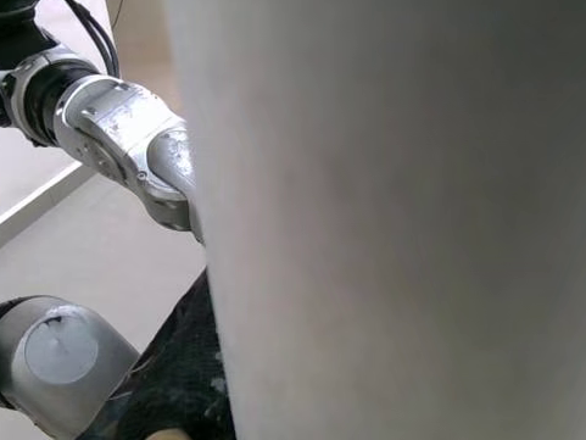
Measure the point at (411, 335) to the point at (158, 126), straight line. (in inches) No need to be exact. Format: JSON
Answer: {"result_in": 11}
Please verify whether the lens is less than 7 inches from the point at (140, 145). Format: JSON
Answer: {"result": false}
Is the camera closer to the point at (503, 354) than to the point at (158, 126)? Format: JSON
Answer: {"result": true}
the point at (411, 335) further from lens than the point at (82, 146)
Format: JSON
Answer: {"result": false}
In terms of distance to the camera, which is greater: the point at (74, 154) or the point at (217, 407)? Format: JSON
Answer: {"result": "point at (74, 154)"}
